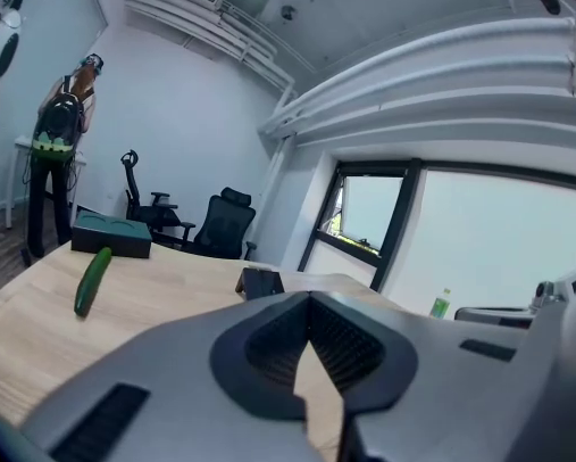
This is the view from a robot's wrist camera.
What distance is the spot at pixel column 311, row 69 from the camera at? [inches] 70.8 in.
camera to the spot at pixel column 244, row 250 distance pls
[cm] 225.4 cm.
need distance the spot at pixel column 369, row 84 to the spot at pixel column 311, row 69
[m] 1.607 m.
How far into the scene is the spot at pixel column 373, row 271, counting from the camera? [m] 1.266 m.
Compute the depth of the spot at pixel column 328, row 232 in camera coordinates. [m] 1.989 m.
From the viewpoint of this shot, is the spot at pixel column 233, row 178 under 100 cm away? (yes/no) No.
